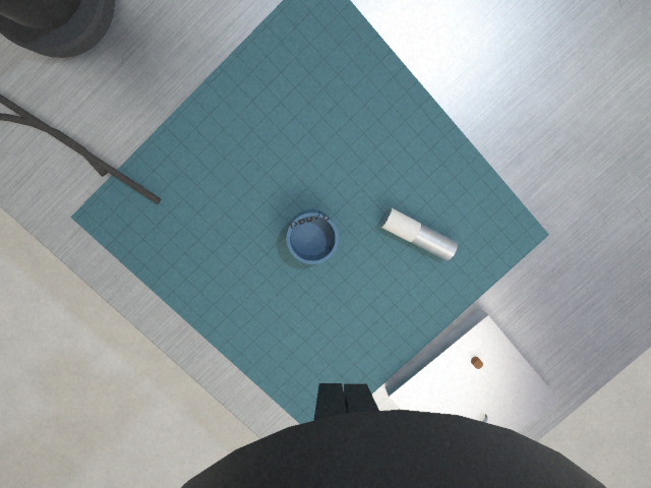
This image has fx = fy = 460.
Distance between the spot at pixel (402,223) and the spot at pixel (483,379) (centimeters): 16.3 centimeters
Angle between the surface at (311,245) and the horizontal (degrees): 0°
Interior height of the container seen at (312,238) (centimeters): 2.0 centimeters
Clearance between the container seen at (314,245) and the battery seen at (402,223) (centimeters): 3.8 centimeters
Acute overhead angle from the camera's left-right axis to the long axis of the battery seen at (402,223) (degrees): 27°
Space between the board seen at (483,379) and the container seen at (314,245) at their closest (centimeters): 13.3 centimeters
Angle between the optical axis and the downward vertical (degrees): 12°
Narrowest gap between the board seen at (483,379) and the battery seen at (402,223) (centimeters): 6.1 centimeters
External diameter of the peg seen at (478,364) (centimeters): 0.8 centimeters
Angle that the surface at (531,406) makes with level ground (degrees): 0°
